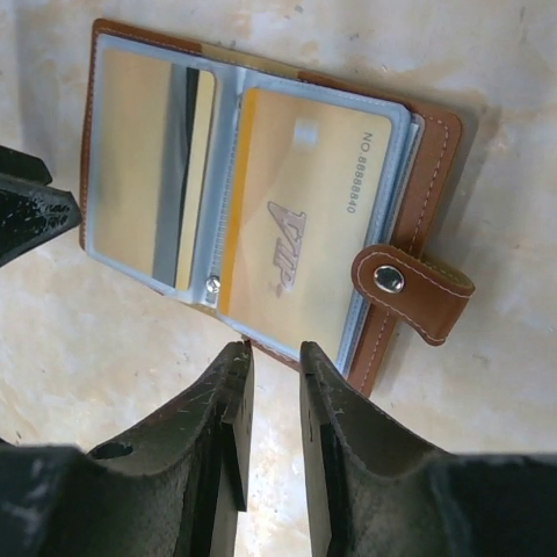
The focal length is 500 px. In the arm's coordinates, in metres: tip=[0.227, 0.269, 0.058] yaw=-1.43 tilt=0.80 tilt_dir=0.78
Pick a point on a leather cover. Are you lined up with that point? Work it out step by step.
Leather cover: pixel (441, 122)
Where the gripper would land, going straight down: (321, 322)
Offset right in the picture ≈ 0.036 m
Offset up in the picture ≈ 0.067 m
Picture right, in the arm's axes = (cos(yaw), sin(yaw)) = (cos(-1.43), sin(-1.43)) = (0.140, -0.990)
Picture up, in the arm's axes = (-sin(yaw), cos(yaw)) = (0.990, 0.140)
Move = offset right × picture right + offset up × picture up = 0.036 × (0.140, -0.990) + 0.067 × (0.990, 0.140) = (0.071, -0.026) m
Goal = tip + move = (0.227, 0.269) + (0.071, -0.026) = (0.298, 0.243) m
Length of the move = √(0.071² + (-0.026)²) = 0.076 m
Lined up (within 0.02 m)? 0.076 ≥ 0.02, so no
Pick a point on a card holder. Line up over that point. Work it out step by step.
Card holder: pixel (267, 168)
Where the gripper would land, going straight down: (321, 322)
Offset right in the picture ≈ -0.020 m
Offset up in the picture ≈ 0.052 m
Picture right, in the arm's axes = (cos(yaw), sin(yaw)) = (cos(-1.43), sin(-1.43)) = (0.140, -0.990)
Picture up, in the arm's axes = (-sin(yaw), cos(yaw)) = (0.990, 0.140)
Move = offset right × picture right + offset up × picture up = -0.020 × (0.140, -0.990) + 0.052 × (0.990, 0.140) = (0.049, 0.027) m
Goal = tip + move = (0.227, 0.269) + (0.049, 0.027) = (0.276, 0.296) m
Length of the move = √(0.049² + 0.027²) = 0.056 m
Lined up already (within 0.02 m)? 0.056 ≥ 0.02, so no
